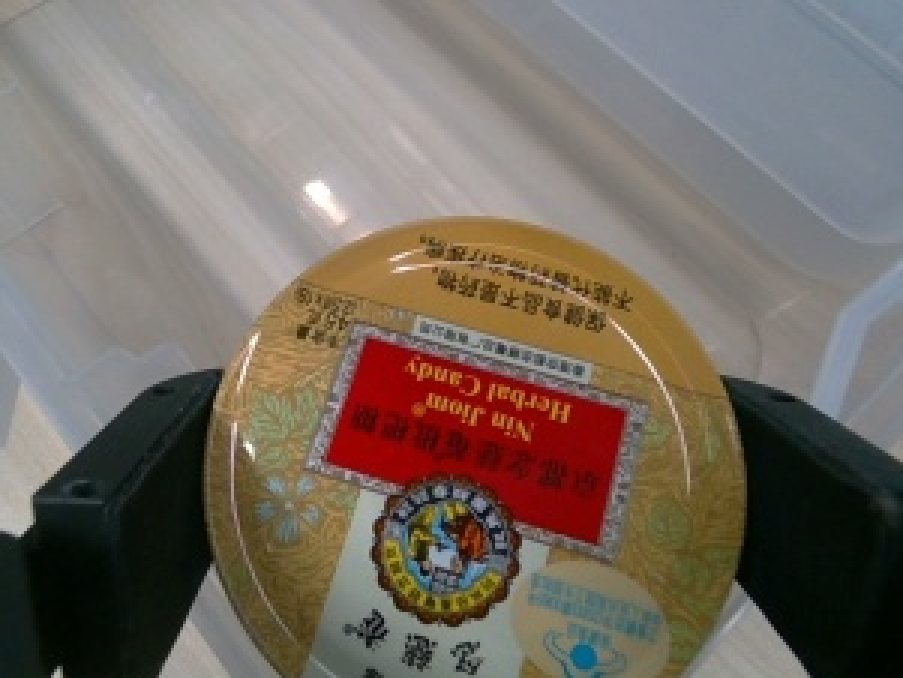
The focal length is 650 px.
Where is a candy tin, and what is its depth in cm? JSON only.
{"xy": [478, 472], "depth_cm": 7.8}
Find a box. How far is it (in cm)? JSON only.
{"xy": [97, 160], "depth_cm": 25.0}
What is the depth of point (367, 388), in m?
0.080
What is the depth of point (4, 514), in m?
0.203
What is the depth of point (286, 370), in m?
0.081
